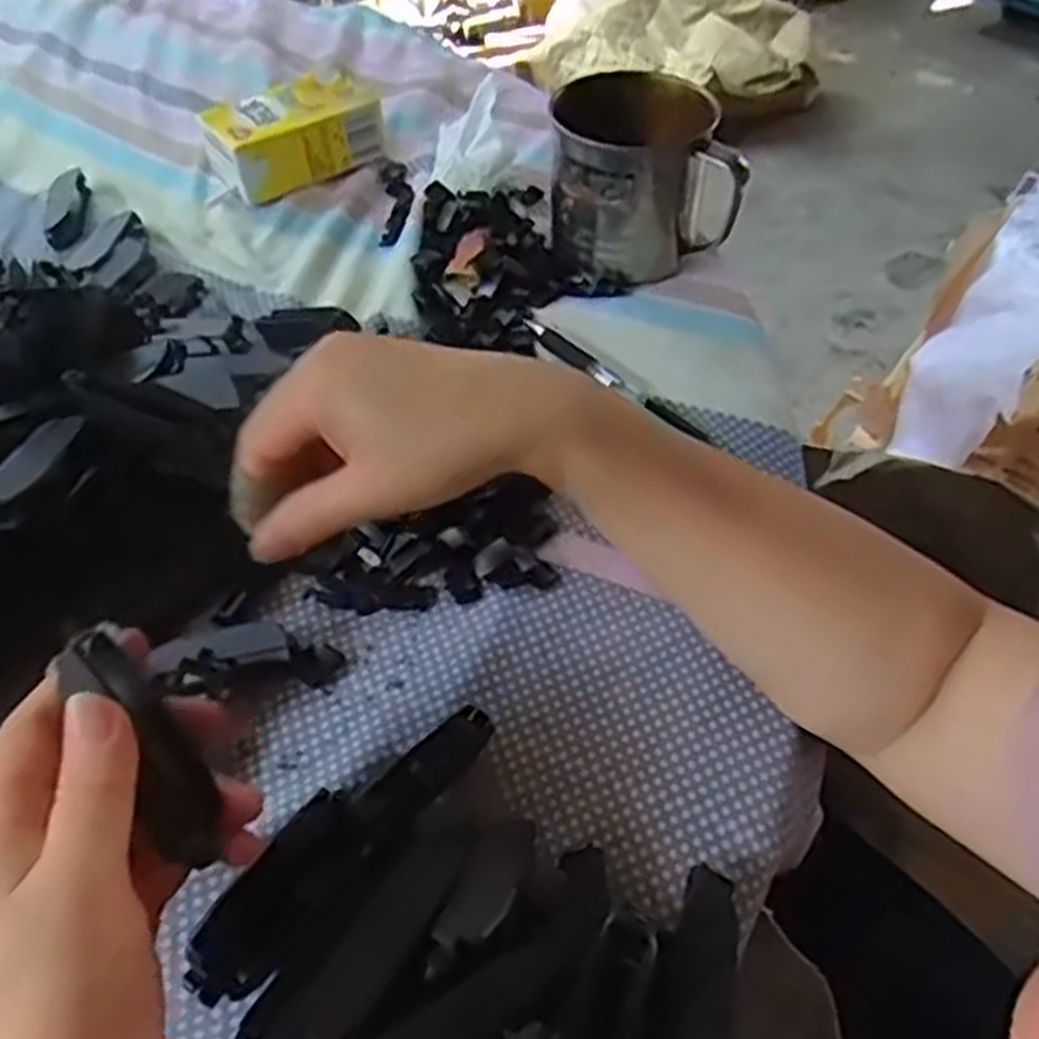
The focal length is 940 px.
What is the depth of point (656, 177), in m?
0.497
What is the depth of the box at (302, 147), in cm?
62.6
